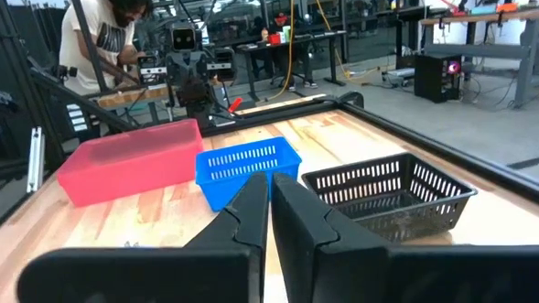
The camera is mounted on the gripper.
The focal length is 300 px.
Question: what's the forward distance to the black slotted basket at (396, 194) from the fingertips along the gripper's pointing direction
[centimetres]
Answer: 24.6 cm

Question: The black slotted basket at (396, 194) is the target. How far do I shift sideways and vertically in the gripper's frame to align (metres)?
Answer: right: 0.190 m and down: 0.154 m

